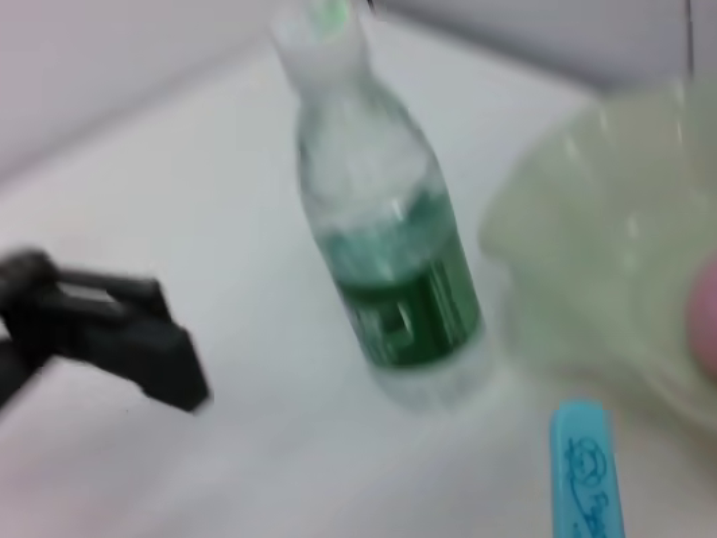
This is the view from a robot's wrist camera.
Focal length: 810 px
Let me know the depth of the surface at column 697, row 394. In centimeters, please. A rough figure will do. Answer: 34 centimeters
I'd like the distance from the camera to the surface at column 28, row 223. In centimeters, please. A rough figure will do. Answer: 63 centimeters
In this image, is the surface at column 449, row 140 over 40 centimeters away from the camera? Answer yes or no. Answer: yes
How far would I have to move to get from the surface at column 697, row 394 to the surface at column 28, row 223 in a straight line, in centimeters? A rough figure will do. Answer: 49 centimeters
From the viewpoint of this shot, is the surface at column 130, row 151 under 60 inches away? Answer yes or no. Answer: yes
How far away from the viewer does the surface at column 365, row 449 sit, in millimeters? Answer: 371 millimeters
